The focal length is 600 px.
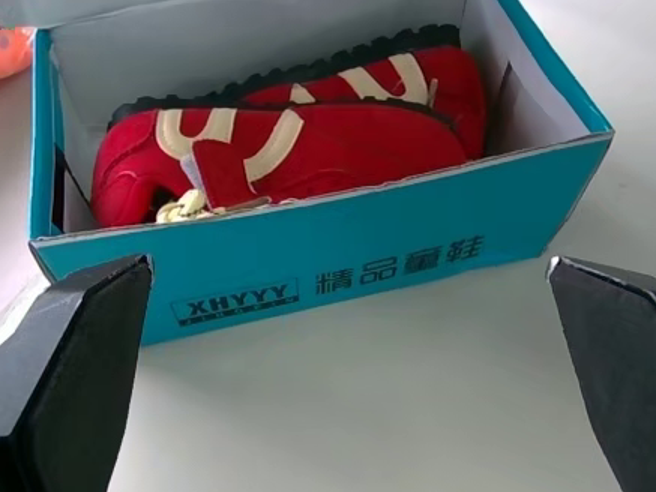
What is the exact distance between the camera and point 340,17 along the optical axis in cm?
28.7

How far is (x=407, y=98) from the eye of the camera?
0.26m

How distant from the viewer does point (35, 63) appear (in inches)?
9.55

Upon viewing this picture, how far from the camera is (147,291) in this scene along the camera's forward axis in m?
0.10

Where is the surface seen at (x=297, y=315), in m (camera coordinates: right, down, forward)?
(-0.014, 0.032, 0.271)

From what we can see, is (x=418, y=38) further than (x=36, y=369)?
Yes

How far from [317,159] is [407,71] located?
63 millimetres

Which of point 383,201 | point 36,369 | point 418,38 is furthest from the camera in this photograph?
point 418,38

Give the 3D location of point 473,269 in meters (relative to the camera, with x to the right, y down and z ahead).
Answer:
(0.068, 0.011, 0.282)

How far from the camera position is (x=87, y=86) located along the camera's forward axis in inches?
11.04

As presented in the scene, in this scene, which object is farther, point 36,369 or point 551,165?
point 551,165

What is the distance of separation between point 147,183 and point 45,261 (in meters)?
0.06

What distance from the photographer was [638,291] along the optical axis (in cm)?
8.1

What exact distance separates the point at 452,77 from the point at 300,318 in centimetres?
13.0

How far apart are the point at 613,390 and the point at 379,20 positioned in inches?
9.65

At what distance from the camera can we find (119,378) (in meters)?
0.09

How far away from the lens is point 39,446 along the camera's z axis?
0.06 metres

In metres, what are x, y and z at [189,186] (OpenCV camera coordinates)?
(-0.056, -0.024, 0.240)

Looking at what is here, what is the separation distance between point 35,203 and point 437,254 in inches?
6.20

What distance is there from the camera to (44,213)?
205mm

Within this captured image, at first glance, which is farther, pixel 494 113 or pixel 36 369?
pixel 494 113

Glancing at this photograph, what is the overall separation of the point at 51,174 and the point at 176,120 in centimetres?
5.3

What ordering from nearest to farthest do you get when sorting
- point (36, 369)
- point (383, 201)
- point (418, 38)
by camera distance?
point (36, 369) → point (383, 201) → point (418, 38)
